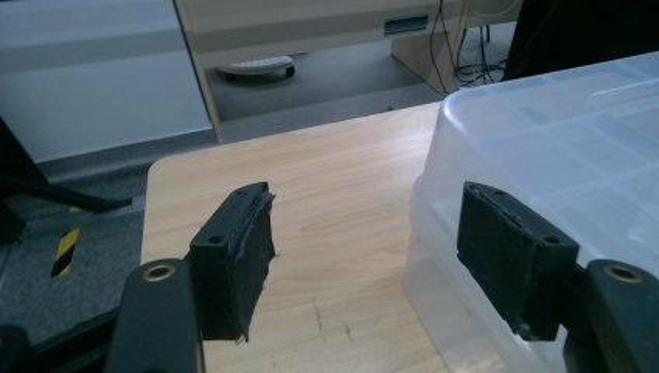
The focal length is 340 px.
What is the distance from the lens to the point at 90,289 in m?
0.976

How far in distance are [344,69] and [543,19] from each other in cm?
103.4

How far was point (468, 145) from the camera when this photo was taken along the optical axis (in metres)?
0.174

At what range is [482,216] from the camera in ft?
0.291

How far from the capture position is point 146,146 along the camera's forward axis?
4.599 feet

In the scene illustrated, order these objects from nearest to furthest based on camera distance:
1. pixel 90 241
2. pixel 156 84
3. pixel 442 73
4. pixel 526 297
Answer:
pixel 526 297
pixel 90 241
pixel 156 84
pixel 442 73

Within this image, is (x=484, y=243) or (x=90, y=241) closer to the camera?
(x=484, y=243)

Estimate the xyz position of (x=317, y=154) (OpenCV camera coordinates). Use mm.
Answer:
(-16, -42, 452)

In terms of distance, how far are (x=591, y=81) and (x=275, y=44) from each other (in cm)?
130.4

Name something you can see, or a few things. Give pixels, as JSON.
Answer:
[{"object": "box", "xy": [560, 132]}]

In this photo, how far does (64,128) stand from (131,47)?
0.413 metres

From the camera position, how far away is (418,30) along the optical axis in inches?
60.70

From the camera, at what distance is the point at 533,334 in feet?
0.247

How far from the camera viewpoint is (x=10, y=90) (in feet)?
3.681

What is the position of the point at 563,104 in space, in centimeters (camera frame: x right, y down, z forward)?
(14.4, -5.0, 20.7)

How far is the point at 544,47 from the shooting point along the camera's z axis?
4.204 feet

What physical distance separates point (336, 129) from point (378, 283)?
254 millimetres

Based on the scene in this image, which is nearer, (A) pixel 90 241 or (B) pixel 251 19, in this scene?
(A) pixel 90 241
